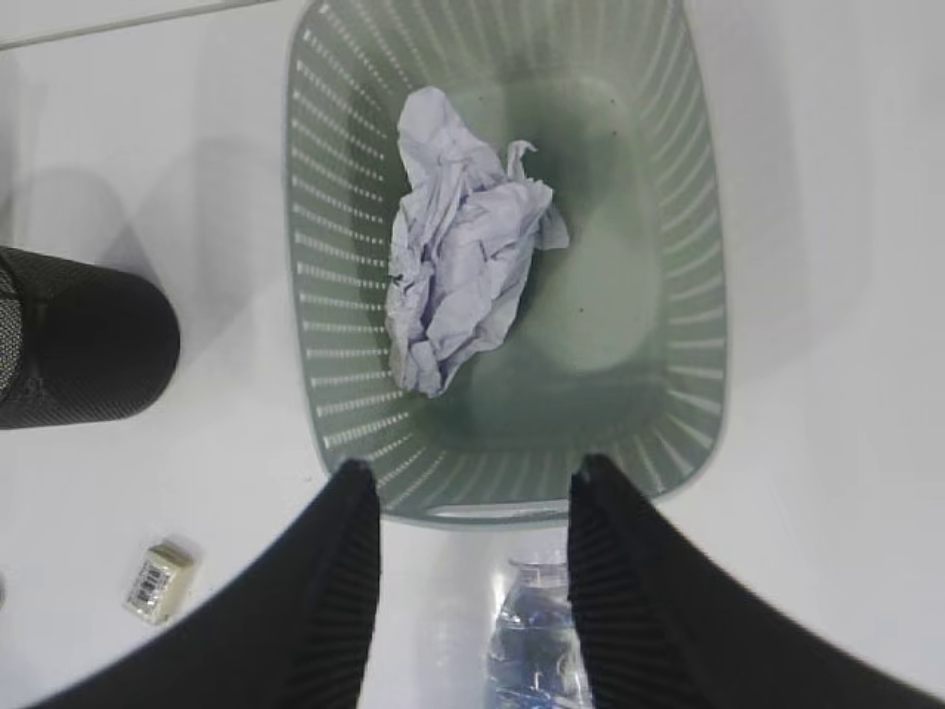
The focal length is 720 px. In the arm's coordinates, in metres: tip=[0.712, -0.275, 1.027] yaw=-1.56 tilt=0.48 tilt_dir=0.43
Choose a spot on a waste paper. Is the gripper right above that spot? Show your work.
Waste paper: pixel (456, 260)
Where the gripper would land: (558, 381)
Gap right in the picture ≈ -0.040 m
Gap up in the picture ≈ 0.054 m
Picture right, in the arm's axes = (cos(yaw), sin(yaw)) = (cos(-1.56), sin(-1.56)) = (0.011, -1.000)
Picture up, in the arm's axes = (-sin(yaw), cos(yaw)) = (1.000, 0.011)
Move = gap right × picture right + gap up × picture up = -0.040 × (0.011, -1.000) + 0.054 × (1.000, 0.011) = (0.054, 0.041) m
Goal = tip + move = (0.712, -0.275) + (0.054, 0.041) = (0.766, -0.234) m
Length of the move = √(0.054² + 0.041²) = 0.068 m
Lined up (within 0.02 m)? 0.068 ≥ 0.02, so no
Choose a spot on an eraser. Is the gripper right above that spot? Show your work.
Eraser: pixel (160, 579)
Where the gripper would land: (558, 381)
Gap right in the picture ≈ -0.197 m
Gap up in the picture ≈ -0.097 m
Picture right, in the arm's axes = (cos(yaw), sin(yaw)) = (cos(-1.56), sin(-1.56)) = (0.011, -1.000)
Picture up, in the arm's axes = (-sin(yaw), cos(yaw)) = (1.000, 0.011)
Move = gap right × picture right + gap up × picture up = -0.197 × (0.011, -1.000) + (-0.097) × (1.000, 0.011) = (-0.099, 0.196) m
Goal = tip + move = (0.712, -0.275) + (-0.099, 0.196) = (0.613, -0.079) m
Length of the move = √((-0.099)² + 0.196²) = 0.220 m
Lined up (within 0.02 m)? 0.220 ≥ 0.02, so no
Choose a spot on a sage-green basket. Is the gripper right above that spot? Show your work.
Sage-green basket: pixel (696, 296)
Where the gripper would land: (558, 381)
Gap right in the picture ≈ 0.056 m
Gap up in the picture ≈ 0.037 m
Picture right, in the arm's axes = (cos(yaw), sin(yaw)) = (cos(-1.56), sin(-1.56)) = (0.011, -1.000)
Picture up, in the arm's axes = (-sin(yaw), cos(yaw)) = (1.000, 0.011)
Move = gap right × picture right + gap up × picture up = 0.056 × (0.011, -1.000) + 0.037 × (1.000, 0.011) = (0.038, -0.056) m
Goal = tip + move = (0.712, -0.275) + (0.038, -0.056) = (0.750, -0.331) m
Length of the move = √(0.038² + (-0.056)²) = 0.068 m
Lined up (within 0.02 m)? 0.068 ≥ 0.02, so no
